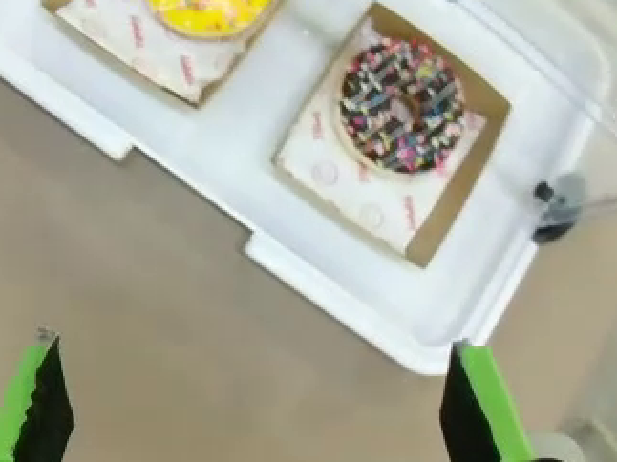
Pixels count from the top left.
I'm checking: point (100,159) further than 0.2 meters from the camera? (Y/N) Y
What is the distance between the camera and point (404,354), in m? Roughly 0.478 meters.
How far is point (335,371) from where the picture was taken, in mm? Depth: 486 millimeters.
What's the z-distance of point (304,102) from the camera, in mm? Approximately 486 millimeters.
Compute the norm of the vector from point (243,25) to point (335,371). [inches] approx 9.8 inches
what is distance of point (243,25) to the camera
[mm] The camera is 452 millimeters from point (243,25).
